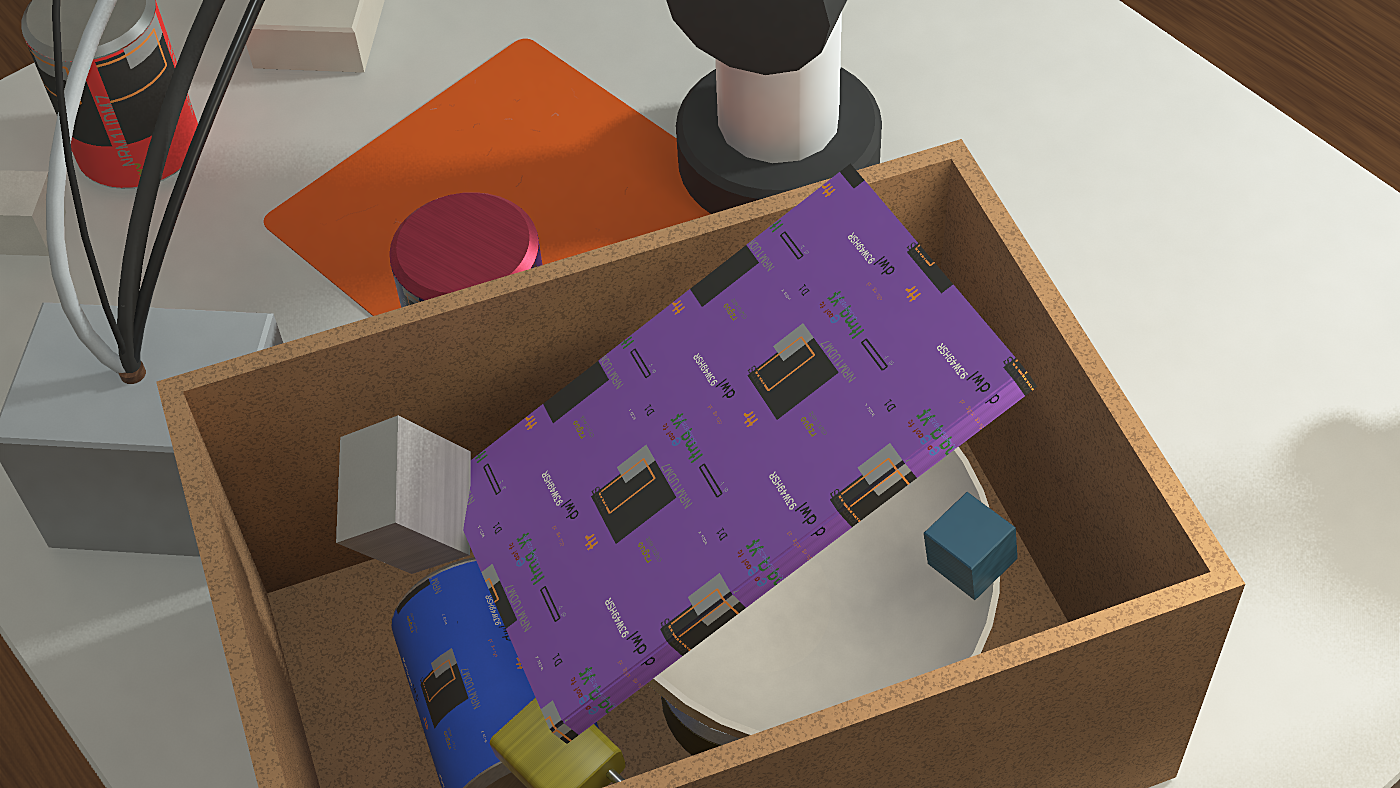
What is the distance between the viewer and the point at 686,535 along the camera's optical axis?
755 millimetres

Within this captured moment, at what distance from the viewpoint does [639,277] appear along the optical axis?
880 mm

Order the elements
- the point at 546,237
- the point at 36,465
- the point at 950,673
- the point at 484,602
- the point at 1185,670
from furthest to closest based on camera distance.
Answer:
the point at 546,237, the point at 36,465, the point at 484,602, the point at 1185,670, the point at 950,673

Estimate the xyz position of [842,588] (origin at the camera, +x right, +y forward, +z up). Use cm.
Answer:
(6.7, 90.3, -9.1)

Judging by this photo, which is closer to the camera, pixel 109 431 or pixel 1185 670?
pixel 1185 670

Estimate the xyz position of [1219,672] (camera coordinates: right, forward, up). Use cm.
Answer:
(24.7, 92.2, -13.3)

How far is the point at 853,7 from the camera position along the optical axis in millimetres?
1210

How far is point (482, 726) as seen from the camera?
834 mm

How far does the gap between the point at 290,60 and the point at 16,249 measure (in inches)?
7.94

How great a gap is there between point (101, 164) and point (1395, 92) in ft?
5.270

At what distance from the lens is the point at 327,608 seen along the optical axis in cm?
95.6

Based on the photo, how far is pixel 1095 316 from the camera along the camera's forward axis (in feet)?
3.460

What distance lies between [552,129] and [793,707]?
43.8cm

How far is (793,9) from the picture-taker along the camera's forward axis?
3.168 feet

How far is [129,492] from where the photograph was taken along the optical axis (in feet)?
3.076

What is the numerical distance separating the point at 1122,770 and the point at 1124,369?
9.98 inches

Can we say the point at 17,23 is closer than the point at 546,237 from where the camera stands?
No
